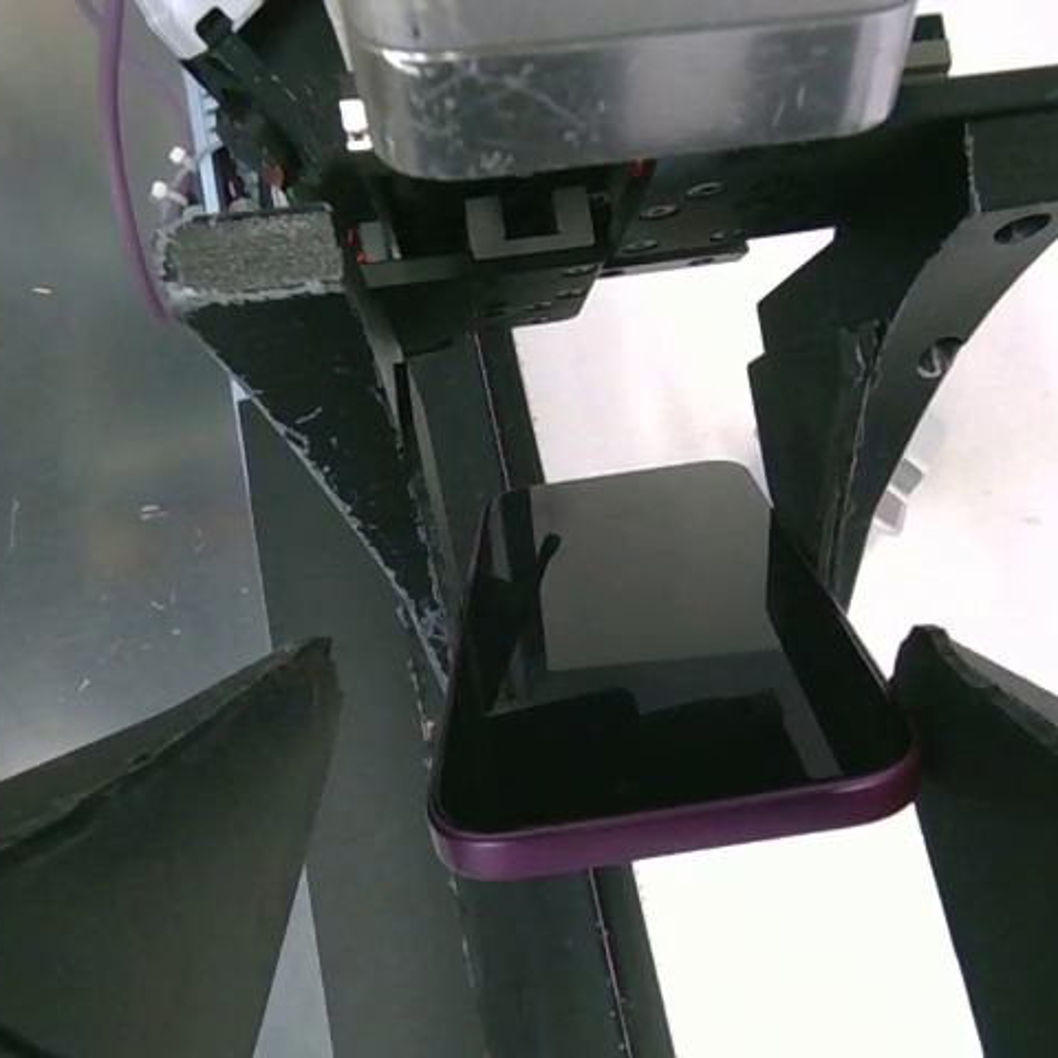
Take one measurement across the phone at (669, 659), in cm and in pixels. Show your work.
Actual size ≈ 6.7 cm
Endpoints: (449, 695), (849, 631)
Size in pixels = √((849 − 449)² + (695 − 631)²) = 405 px
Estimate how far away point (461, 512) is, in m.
0.475
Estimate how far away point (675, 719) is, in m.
0.143
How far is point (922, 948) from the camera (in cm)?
42.6
